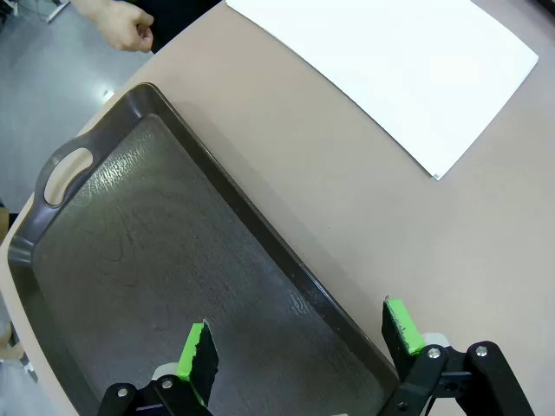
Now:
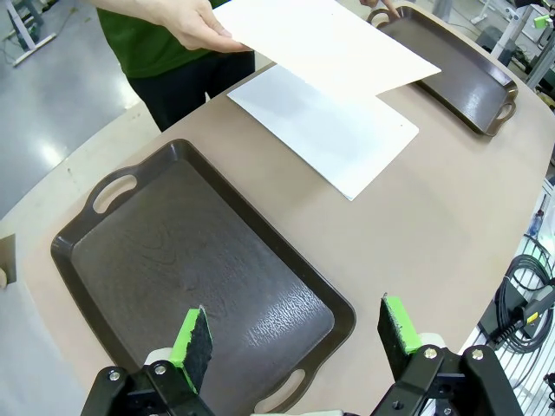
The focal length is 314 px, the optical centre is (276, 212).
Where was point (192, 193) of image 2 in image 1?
[162, 170]
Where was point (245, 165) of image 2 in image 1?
[249, 114]
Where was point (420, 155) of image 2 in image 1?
[545, 101]
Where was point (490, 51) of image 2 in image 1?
out of view
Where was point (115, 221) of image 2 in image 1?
[70, 216]
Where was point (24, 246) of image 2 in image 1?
hidden
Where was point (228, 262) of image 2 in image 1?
[213, 290]
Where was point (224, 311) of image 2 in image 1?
hidden
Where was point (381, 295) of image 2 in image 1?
hidden
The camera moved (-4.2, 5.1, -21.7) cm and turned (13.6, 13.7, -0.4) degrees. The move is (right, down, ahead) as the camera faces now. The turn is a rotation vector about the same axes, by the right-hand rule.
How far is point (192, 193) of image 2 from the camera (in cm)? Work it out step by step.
Same point in image 1: (162, 170)
Lens distortion: too large to triangulate
Depth by eye ≈ 46.5 cm
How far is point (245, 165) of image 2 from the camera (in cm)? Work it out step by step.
Same point in image 1: (249, 114)
Lens distortion: small
With the camera's turn undone = (249, 114) rotated by (-13.6, -13.7, 0.4) degrees = (173, 189)
Shift in x = 173 - 245 = -72 px
Pixels from centre = 173 - 276 = -103 px
Depth = (focal length * move right - pixels from centre * move ahead) / shift = (314 * (-4.2) - (-103) * (-21.7)) / (-72) = (-1318.8 - 2235.1) / (-72) = -3553.9 / (-72) = 49.4 cm
